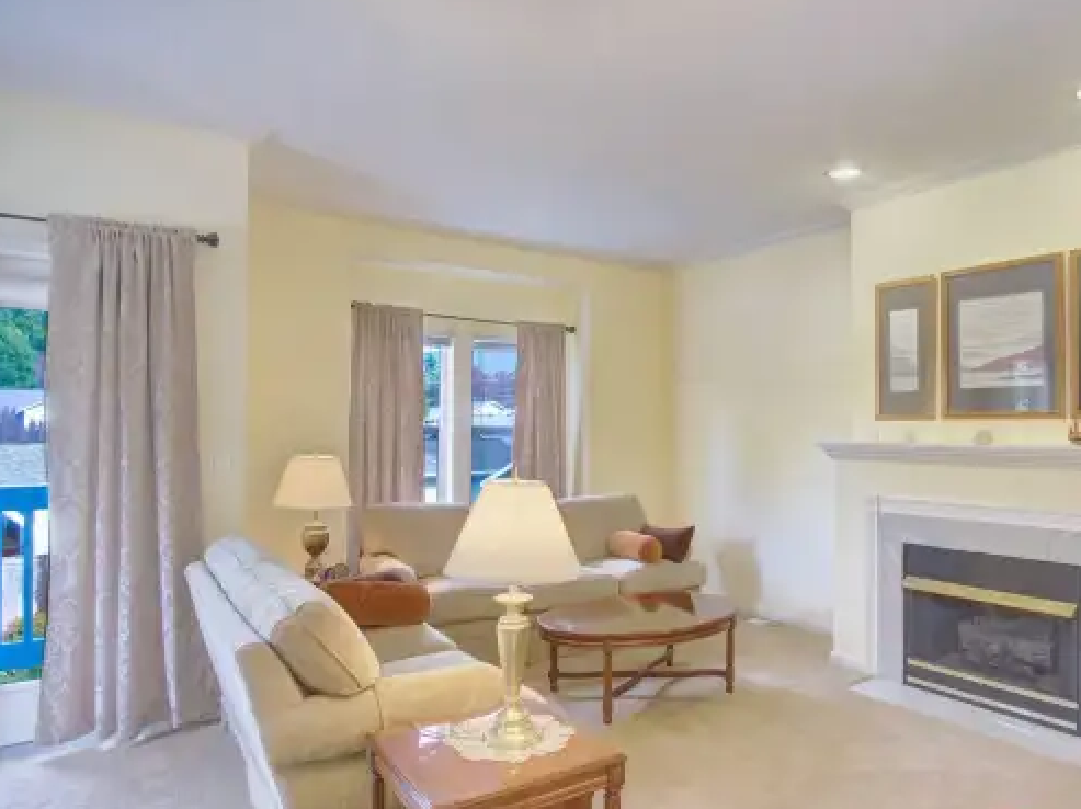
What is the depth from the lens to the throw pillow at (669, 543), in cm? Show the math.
Edge pixels: (641, 529), (695, 529)
Physical span across the view ≈ 36.8 cm
Span in pixels = 695 - 641 = 54 px
Focal length ≈ 790 px
Depth = focal length × physical span / span in pixels = 790 × 36.8 / 54 = 538.4 cm
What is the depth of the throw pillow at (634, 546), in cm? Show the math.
Edge pixels: (608, 540), (662, 551)
Physical span across the view ≈ 37.4 cm
Span in pixels = √((662 - 608)² + (551 - 540)²) = 55 px
Depth = focal length × physical span / span in pixels = 790 × 37.4 / 55 = 537.2 cm
